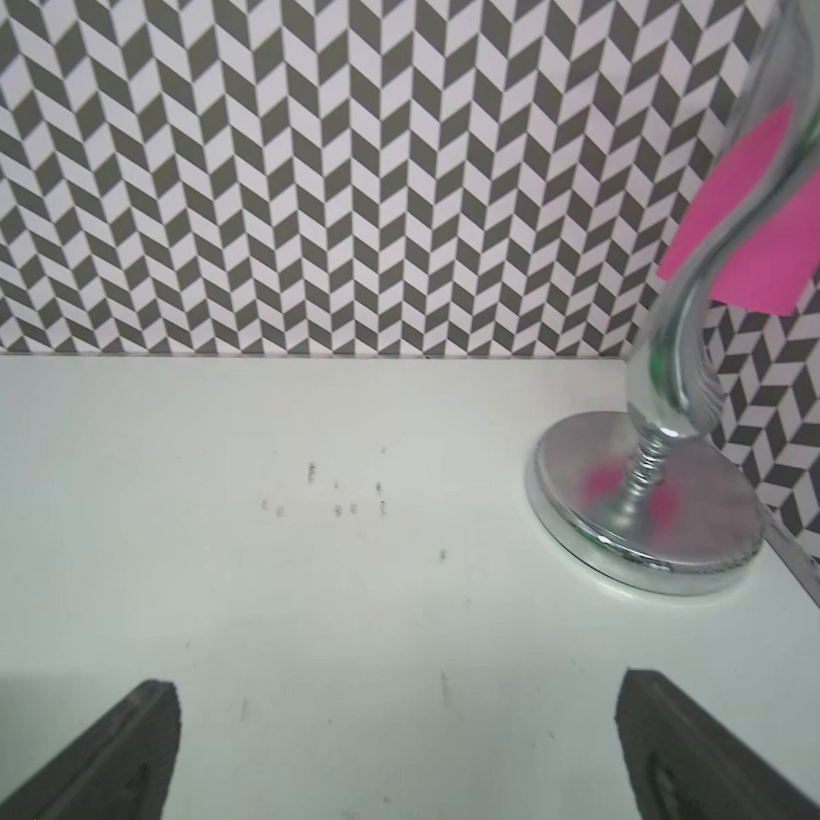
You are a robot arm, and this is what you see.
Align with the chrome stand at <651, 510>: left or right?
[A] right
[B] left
[A]
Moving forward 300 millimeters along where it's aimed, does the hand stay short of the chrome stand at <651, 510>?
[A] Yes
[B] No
[B]
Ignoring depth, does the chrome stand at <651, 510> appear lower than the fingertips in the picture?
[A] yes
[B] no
[B]
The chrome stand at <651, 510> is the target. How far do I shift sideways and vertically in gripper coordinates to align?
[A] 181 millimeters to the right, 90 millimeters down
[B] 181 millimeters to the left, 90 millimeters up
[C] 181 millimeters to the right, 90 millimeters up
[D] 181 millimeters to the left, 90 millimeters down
[A]
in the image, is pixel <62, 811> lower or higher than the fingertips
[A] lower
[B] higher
[A]
